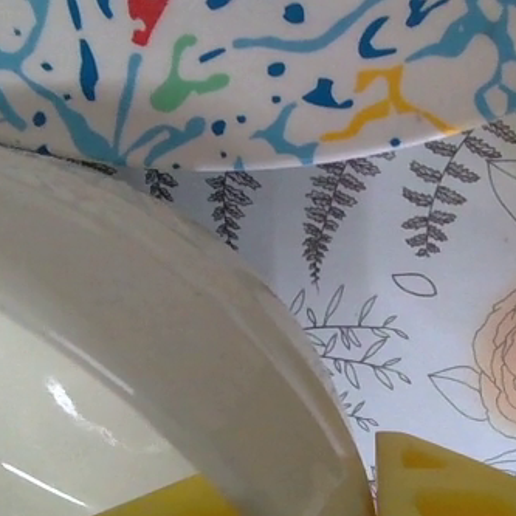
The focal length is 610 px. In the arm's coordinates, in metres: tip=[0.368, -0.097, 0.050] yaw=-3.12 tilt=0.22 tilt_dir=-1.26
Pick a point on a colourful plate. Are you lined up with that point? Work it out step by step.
Colourful plate: at (295, 10)
Where the gripper would land: (351, 363)
Error right in the picture ≈ -0.008 m
Error up in the picture ≈ 0.069 m
Picture right, in the arm's axes = (cos(yaw), sin(yaw)) = (cos(-3.12), sin(-3.12)) = (-1.000, -0.022)
Picture up, in the arm's axes = (-sin(yaw), cos(yaw)) = (0.022, -1.000)
Move = error right × picture right + error up × picture up = -0.008 × (-1.000, -0.022) + 0.069 × (0.022, -1.000) = (0.010, -0.069) m
New position = tip + move = (0.368, -0.097) + (0.010, -0.069) = (0.378, -0.166) m
Distance to move = √(0.010² + (-0.069)²) = 0.070 m
Lined up (within 0.02 m)? 0.070 ≥ 0.02, so no
